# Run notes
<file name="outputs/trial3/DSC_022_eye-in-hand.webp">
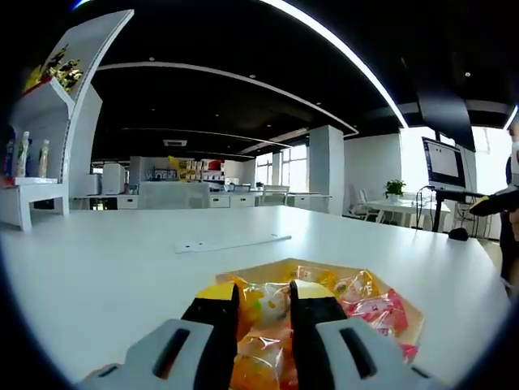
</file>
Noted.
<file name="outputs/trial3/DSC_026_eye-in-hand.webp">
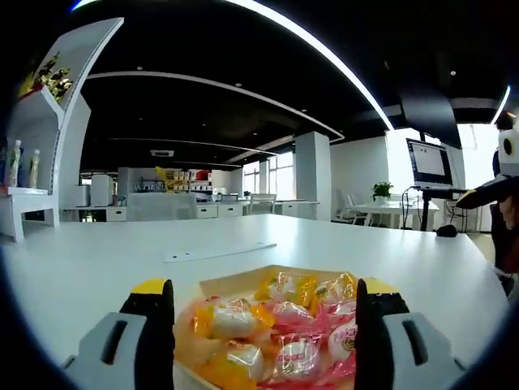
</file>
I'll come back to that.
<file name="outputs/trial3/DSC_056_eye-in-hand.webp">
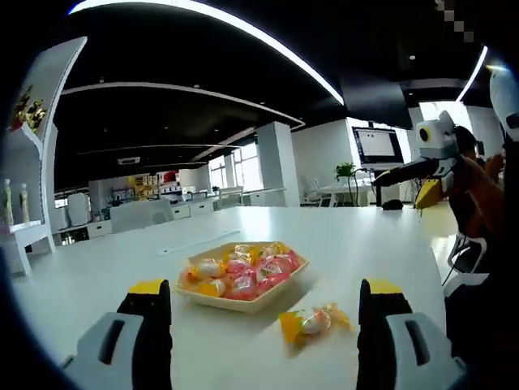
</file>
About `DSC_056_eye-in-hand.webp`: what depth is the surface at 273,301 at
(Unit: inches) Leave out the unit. 7.9
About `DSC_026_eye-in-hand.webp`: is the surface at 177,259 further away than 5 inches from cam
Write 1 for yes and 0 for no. 1
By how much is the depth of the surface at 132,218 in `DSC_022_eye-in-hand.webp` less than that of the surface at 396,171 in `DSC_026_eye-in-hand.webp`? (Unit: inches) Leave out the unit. 111.2
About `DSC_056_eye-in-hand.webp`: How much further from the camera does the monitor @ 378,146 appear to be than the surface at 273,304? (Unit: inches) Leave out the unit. 23.2
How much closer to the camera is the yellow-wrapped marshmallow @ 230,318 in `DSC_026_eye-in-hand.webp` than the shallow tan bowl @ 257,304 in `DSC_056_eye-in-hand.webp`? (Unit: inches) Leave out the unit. 2.7
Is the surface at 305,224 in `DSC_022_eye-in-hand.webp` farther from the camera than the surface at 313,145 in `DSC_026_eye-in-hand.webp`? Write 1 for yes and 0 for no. 0
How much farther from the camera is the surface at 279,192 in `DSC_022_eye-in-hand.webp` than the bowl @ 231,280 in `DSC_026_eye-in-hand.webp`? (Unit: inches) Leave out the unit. 104.8
